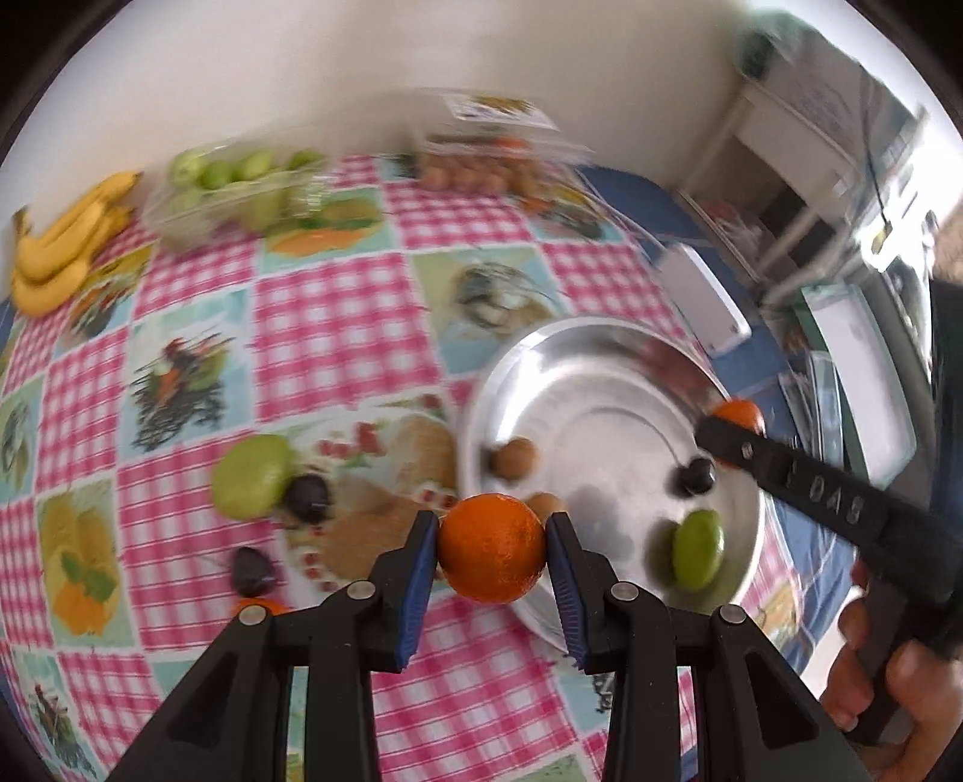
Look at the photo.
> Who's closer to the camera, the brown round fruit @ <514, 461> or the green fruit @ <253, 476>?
The green fruit
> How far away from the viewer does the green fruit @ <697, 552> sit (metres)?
0.203 m
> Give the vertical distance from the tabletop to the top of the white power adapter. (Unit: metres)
0.045 m
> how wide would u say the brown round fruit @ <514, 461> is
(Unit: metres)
0.029 m
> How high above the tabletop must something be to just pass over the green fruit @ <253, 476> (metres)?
0.033 m
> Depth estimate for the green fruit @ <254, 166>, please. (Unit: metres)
0.244 m
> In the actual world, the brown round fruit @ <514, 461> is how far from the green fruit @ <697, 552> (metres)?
0.137 m
